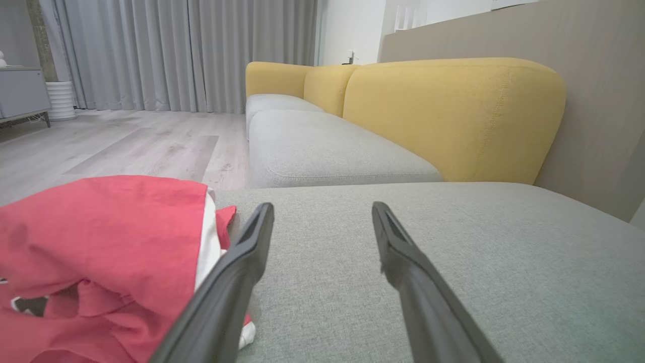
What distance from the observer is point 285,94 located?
103.58 inches

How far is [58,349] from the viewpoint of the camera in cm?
12.5

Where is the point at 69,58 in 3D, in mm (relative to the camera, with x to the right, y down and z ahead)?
(-2847, -1511, 2579)

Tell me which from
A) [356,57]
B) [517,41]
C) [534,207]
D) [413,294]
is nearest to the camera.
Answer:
[413,294]

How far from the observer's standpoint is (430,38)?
1.273m

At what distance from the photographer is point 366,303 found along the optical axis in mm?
221

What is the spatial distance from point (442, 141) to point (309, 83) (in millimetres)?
1899

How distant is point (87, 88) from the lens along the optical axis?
2754mm

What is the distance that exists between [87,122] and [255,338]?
3.115 meters

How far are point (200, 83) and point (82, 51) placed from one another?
1267 mm

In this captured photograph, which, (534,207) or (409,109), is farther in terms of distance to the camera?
(409,109)

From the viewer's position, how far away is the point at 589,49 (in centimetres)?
65.5

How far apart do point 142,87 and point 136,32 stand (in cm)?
60.8

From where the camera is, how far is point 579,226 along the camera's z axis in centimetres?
39.6

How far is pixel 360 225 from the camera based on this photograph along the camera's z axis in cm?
33.1

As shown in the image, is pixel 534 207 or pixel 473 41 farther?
pixel 473 41

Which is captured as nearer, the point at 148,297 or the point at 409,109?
the point at 148,297

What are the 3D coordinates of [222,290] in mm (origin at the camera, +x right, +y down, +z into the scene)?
(-27, 26, 66)

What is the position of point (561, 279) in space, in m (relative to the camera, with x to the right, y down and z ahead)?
(0.275, 0.100, 0.270)

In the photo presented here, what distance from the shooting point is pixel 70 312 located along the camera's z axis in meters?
0.151

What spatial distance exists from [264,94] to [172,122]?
1032mm

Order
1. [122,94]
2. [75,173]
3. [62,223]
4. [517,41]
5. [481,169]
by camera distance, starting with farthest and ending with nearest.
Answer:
[122,94] → [75,173] → [517,41] → [481,169] → [62,223]

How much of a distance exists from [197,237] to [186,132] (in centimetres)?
238.8
